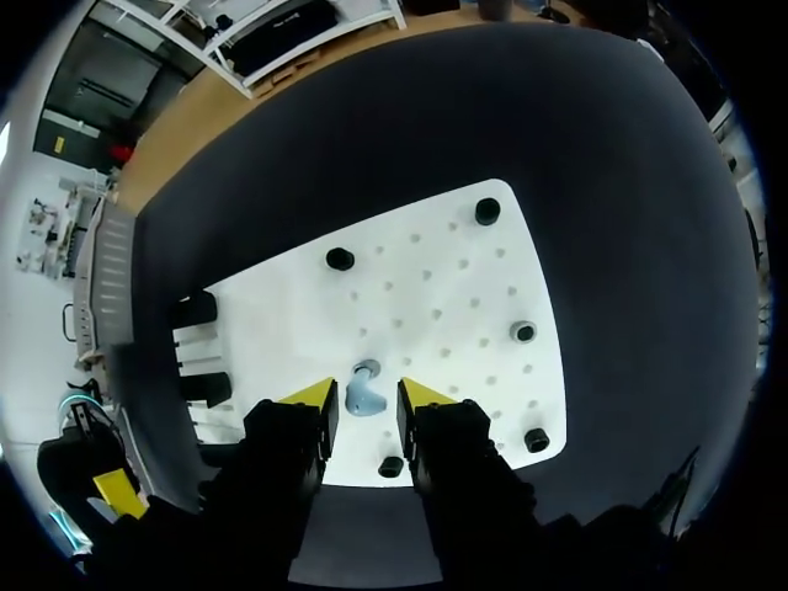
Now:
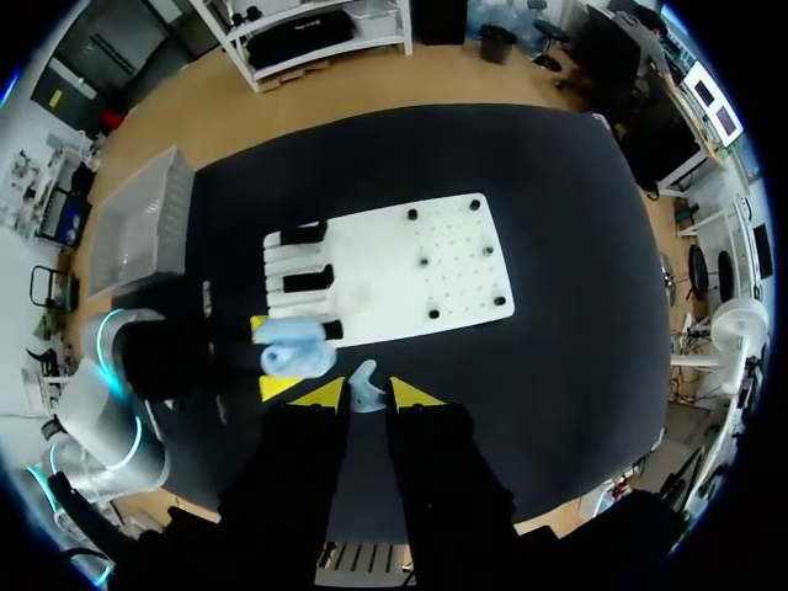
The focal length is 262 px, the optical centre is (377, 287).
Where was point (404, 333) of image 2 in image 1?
[345, 478]
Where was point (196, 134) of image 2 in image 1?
hidden
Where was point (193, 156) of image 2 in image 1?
hidden
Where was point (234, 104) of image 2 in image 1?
[231, 114]
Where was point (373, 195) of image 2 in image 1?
[281, 223]
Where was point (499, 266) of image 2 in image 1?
[542, 360]
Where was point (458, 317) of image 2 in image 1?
hidden
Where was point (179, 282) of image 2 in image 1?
[132, 350]
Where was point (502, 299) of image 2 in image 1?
[539, 439]
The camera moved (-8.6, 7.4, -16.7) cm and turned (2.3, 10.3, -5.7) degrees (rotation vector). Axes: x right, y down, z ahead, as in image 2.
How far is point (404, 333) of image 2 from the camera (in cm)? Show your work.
Same point in image 1: (345, 478)
Lens distortion: too large to triangulate
Estimated depth ≈ 29.0 cm
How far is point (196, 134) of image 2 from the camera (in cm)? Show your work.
Same point in image 1: hidden, so can't triangulate
Estimated depth ≈ 139.4 cm
